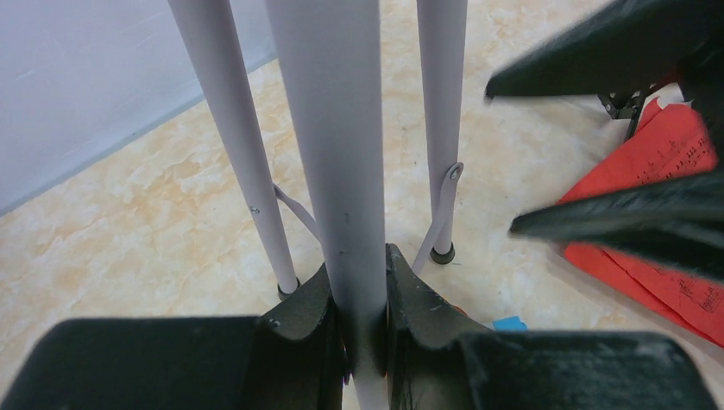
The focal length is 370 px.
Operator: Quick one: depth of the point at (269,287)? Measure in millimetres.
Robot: Around 309 mm.
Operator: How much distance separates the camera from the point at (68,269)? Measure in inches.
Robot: 13.1 in from the camera.
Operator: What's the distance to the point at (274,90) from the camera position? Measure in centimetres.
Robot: Estimated at 44.4 cm.
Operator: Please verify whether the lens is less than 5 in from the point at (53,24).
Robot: No.
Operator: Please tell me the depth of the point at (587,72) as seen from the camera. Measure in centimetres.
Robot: 12.9 cm from the camera.
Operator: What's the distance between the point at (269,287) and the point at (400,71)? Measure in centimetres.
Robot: Best guess: 29.2 cm.
